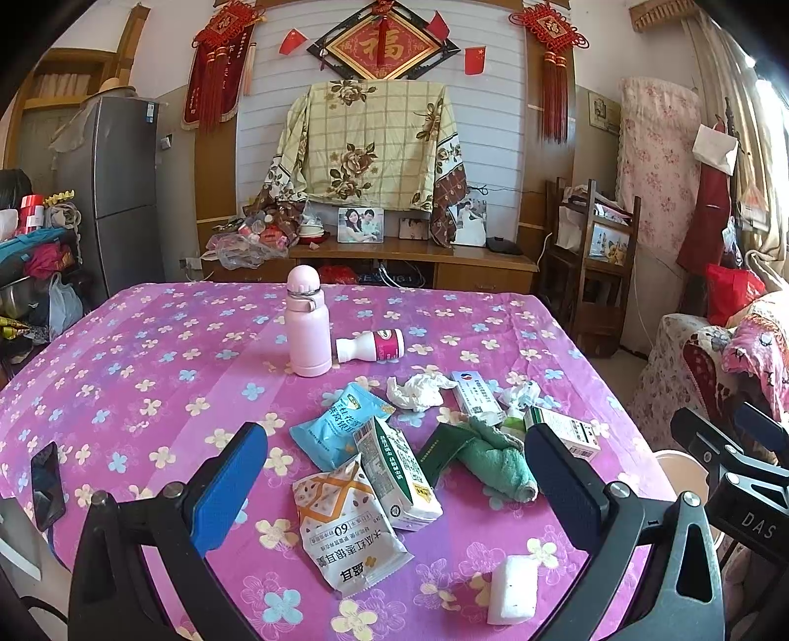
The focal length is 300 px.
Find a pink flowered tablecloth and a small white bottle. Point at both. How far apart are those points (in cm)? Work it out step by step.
Pink flowered tablecloth: pixel (148, 355), depth ≈ 47.1 cm
Small white bottle: pixel (373, 345), depth ≈ 48.3 cm
Gap across the image ≈ 47.0 cm
Depth gap = 48.3 - 47.1 = 1.2 cm
Total distance = √(gap across the image² + depth gap²) = √(47.0² + 1.2²) = 47.0 cm
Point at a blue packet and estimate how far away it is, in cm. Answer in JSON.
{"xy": [340, 424], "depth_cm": 34.3}
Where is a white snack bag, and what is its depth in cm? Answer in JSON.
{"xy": [348, 530], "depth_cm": 22.1}
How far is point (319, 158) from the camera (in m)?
1.391
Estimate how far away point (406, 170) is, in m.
1.421
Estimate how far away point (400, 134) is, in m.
1.315
